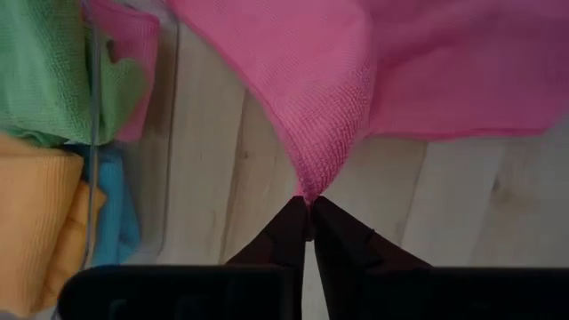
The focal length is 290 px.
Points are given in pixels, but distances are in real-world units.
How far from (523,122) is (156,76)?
266 millimetres

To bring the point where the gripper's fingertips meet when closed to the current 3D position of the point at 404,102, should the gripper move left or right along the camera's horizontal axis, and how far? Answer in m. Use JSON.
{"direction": "right", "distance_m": 0.067}

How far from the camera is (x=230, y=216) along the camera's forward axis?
0.237 meters

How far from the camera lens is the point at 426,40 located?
0.591 ft

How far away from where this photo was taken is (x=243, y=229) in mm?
236

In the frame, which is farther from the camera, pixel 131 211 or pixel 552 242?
pixel 131 211

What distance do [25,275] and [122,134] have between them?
106mm

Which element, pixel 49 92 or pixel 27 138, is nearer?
pixel 49 92

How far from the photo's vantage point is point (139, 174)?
0.829 feet

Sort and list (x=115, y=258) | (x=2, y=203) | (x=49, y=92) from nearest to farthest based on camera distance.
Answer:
(x=49, y=92) → (x=2, y=203) → (x=115, y=258)

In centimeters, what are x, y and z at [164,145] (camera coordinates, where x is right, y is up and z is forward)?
(-10.4, 1.5, 24.4)

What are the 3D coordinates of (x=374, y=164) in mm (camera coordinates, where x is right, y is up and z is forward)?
(63, -2, 206)

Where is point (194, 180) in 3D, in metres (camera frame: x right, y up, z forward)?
(-0.077, -0.015, 0.241)

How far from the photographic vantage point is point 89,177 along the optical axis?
202 millimetres

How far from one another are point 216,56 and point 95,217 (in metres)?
0.149

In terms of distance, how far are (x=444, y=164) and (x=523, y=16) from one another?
3.79 inches

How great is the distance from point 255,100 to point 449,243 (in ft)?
0.570

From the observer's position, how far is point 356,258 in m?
0.063

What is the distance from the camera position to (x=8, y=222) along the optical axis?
0.601ft

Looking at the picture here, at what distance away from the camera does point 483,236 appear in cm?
19.5

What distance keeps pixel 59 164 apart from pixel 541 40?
30.7cm

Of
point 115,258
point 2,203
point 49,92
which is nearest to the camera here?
point 49,92

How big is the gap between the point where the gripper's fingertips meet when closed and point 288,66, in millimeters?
123

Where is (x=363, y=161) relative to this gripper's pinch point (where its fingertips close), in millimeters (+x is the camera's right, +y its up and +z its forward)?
(45, 20, 98)

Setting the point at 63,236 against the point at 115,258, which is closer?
the point at 63,236

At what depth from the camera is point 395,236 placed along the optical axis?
20.8cm

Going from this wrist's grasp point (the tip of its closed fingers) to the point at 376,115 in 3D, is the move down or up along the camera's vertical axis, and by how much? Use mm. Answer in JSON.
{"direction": "up", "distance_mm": 51}
